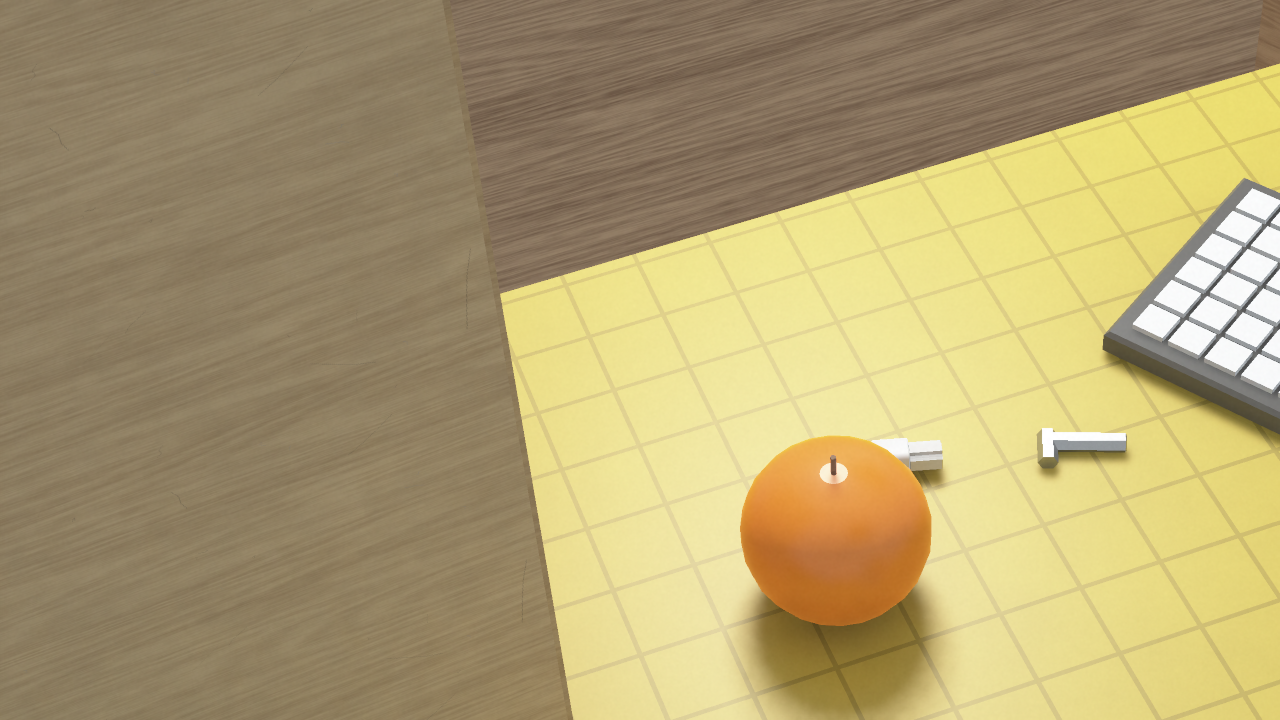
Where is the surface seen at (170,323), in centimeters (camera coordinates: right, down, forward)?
(-14.9, -1.2, 80.2)

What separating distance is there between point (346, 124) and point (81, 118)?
8.3cm

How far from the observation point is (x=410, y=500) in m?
0.904

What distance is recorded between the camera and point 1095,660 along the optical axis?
3.514 feet

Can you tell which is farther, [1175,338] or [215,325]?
[1175,338]

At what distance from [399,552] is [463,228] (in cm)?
15.1

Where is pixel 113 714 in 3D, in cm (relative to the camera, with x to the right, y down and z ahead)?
(-19.1, 12.9, 91.7)

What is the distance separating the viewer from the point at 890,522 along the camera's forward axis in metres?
1.048

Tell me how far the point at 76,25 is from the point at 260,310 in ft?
0.436

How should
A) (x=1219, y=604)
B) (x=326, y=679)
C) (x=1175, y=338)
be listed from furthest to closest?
(x=1175, y=338)
(x=1219, y=604)
(x=326, y=679)

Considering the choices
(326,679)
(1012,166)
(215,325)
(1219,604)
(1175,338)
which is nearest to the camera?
(215,325)

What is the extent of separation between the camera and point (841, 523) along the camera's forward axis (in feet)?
3.422

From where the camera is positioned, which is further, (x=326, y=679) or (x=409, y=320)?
(x=326, y=679)

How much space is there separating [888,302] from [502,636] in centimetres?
33.0

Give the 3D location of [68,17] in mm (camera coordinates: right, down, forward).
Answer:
(-161, -96, 710)

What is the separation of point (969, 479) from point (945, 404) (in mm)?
47

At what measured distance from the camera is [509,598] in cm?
96.4

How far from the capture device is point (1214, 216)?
1227 millimetres

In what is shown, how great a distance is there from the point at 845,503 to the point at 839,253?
23.3 centimetres

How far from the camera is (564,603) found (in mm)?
1115

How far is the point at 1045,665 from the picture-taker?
1.071m

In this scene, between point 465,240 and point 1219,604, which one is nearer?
point 465,240

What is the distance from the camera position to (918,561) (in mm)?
1061
